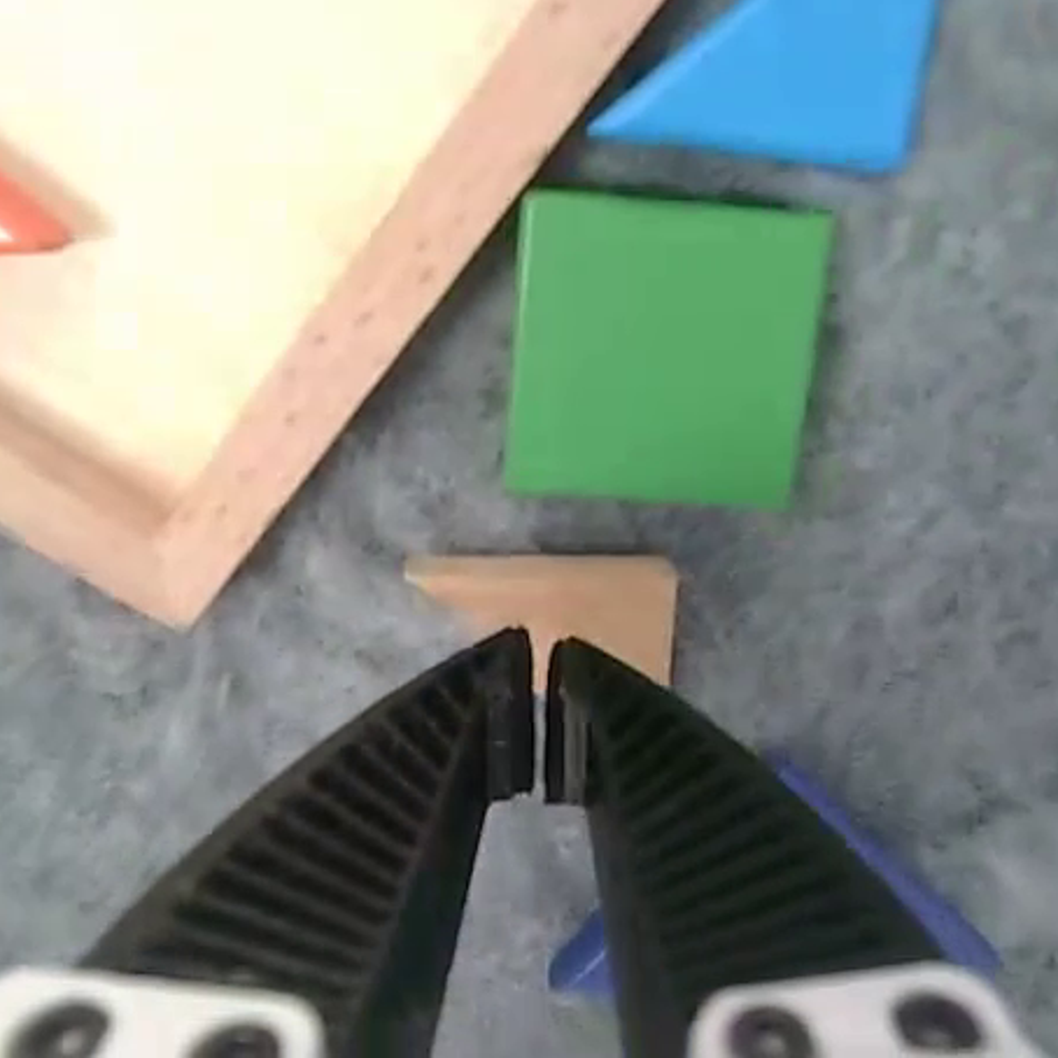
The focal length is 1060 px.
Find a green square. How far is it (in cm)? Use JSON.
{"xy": [669, 313], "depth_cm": 12.3}
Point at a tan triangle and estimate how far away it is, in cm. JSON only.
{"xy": [609, 602], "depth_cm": 13.8}
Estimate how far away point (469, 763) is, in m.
0.105
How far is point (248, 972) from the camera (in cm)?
7.8
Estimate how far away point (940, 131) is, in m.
0.126
